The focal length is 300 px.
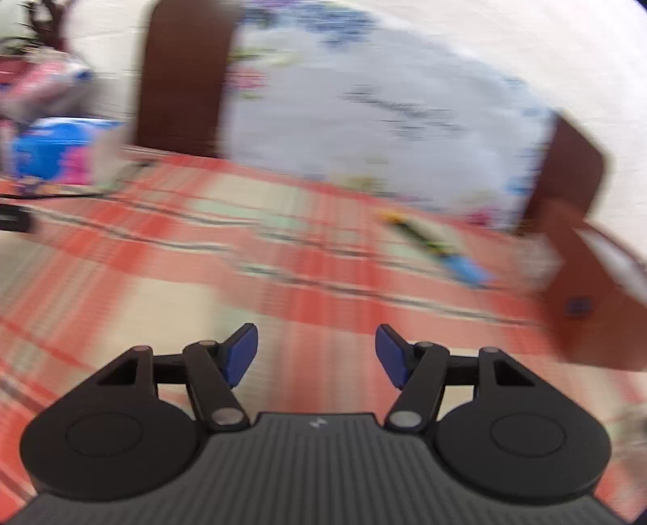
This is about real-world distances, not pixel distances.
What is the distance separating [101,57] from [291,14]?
318 millimetres

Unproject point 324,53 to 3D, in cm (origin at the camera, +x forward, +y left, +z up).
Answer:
(31.1, -1.2, 25.6)

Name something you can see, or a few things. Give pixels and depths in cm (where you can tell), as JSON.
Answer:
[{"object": "black cable", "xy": [60, 196]}, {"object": "floral lid", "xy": [364, 101], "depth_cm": 34.5}, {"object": "red plaid cloth", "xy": [202, 250], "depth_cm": 22.1}, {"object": "brown box", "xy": [586, 307]}]

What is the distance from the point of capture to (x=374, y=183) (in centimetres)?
40.9

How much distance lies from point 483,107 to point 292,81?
0.862 feet

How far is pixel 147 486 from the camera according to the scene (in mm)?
36

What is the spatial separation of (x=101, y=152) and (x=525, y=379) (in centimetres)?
39.3

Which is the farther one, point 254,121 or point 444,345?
point 254,121

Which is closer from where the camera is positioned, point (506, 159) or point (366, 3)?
point (366, 3)

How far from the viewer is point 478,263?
315 millimetres

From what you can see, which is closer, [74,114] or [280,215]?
[280,215]

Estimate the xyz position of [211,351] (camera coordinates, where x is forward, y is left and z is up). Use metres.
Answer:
(0.096, 0.035, -0.032)

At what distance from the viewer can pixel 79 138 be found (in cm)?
22.2

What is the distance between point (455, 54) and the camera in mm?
298

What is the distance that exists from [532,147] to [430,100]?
18.9 centimetres

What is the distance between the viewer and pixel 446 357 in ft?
0.288

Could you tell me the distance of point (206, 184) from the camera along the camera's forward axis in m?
0.312

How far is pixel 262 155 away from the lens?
394 mm
